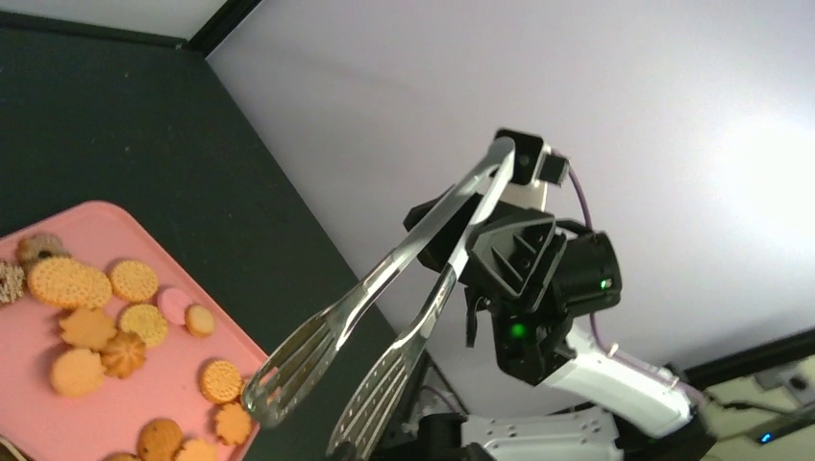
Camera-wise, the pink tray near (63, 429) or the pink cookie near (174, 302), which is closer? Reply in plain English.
In this photo, of the pink tray near (63, 429) and the pink cookie near (174, 302), the one closer to the camera is the pink tray.
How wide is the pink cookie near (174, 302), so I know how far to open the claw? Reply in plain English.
The pink cookie near (174, 302) is approximately 3.2 cm in width.
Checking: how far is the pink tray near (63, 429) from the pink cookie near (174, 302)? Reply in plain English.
A string stretched from the pink tray near (63, 429) to the pink cookie near (174, 302) would measure 15.2 cm.
